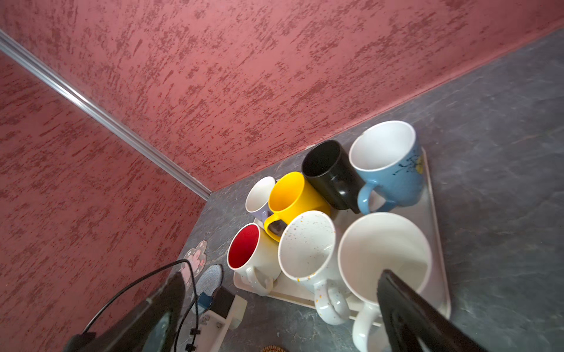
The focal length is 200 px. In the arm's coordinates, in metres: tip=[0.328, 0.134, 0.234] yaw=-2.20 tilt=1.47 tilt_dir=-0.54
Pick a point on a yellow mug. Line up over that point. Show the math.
Yellow mug: at (296, 202)
Going straight down, the gripper lands: below the picture
Gap right in the picture ≈ -0.055 m
Gap up in the picture ≈ 0.185 m
Picture right, in the arm's axes = (cos(yaw), sin(yaw)) = (cos(-2.20), sin(-2.20)) = (-0.589, -0.808)
Picture up, in the arm's axes = (-sin(yaw), cos(yaw)) = (0.808, -0.589)
Move = gap right × picture right + gap up × picture up = -0.055 × (-0.589, -0.808) + 0.185 × (0.808, -0.589) = (0.182, -0.065) m
Target = tip + move = (0.328, 0.134) + (0.182, -0.065) = (0.510, 0.069) m
Length of the move = √(0.182² + (-0.065)²) = 0.193 m
Already lined up (within 0.02 m)? 0.193 ≥ 0.02, so no
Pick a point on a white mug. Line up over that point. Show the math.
White mug: at (308, 246)
Going straight down, the gripper lands: below the picture
Gap right in the picture ≈ -0.076 m
Gap up in the picture ≈ 0.147 m
Picture right, in the arm's axes = (cos(yaw), sin(yaw)) = (cos(-2.20), sin(-2.20)) = (-0.589, -0.808)
Picture up, in the arm's axes = (-sin(yaw), cos(yaw)) = (0.808, -0.589)
Move = gap right × picture right + gap up × picture up = -0.076 × (-0.589, -0.808) + 0.147 × (0.808, -0.589) = (0.164, -0.025) m
Target = tip + move = (0.328, 0.134) + (0.164, -0.025) = (0.492, 0.109) m
Length of the move = √(0.164² + (-0.025)²) = 0.166 m
Already lined up (within 0.02 m)? 0.166 ≥ 0.02, so no
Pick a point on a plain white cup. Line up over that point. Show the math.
Plain white cup: at (382, 242)
Going straight down, the gripper lands: below the picture
Gap right in the picture ≈ 0.029 m
Gap up in the picture ≈ 0.095 m
Picture right, in the arm's axes = (cos(yaw), sin(yaw)) = (cos(-2.20), sin(-2.20)) = (-0.589, -0.808)
Picture up, in the arm's axes = (-sin(yaw), cos(yaw)) = (0.808, -0.589)
Move = gap right × picture right + gap up × picture up = 0.029 × (-0.589, -0.808) + 0.095 × (0.808, -0.589) = (0.060, -0.079) m
Target = tip + move = (0.328, 0.134) + (0.060, -0.079) = (0.388, 0.055) m
Length of the move = √(0.060² + (-0.079)²) = 0.099 m
Already lined up (within 0.02 m)? 0.099 ≥ 0.02, so no
